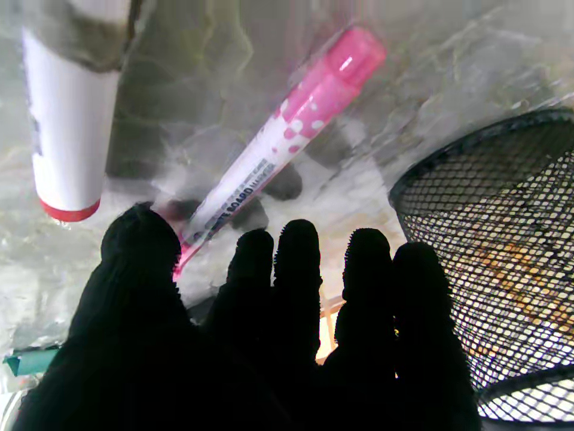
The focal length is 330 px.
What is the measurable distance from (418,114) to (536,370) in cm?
9.2

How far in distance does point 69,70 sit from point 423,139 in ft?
0.35

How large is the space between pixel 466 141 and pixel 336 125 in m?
0.06

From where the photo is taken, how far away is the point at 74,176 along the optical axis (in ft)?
0.23

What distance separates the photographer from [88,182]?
7.4 centimetres

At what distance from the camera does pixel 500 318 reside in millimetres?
118

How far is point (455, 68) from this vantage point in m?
0.09

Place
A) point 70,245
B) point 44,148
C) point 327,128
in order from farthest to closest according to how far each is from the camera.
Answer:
point 70,245 > point 327,128 > point 44,148

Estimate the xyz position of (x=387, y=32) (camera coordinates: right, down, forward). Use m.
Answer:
(0.022, -0.041, 0.073)

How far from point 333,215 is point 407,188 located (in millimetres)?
39

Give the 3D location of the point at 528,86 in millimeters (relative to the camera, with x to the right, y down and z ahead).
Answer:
(77, -41, 105)

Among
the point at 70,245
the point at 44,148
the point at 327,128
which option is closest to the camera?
the point at 44,148

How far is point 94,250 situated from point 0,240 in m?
0.03

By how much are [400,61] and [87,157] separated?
0.249 feet

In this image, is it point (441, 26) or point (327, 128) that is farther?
point (327, 128)

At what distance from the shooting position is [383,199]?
0.16m

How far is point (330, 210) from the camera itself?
0.16 meters

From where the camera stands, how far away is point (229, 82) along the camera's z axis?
0.07m

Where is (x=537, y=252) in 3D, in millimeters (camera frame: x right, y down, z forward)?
(88, 13, 115)

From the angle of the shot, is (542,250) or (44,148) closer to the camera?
(44,148)

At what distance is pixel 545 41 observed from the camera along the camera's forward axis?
0.09 metres

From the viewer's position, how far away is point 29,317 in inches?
8.08
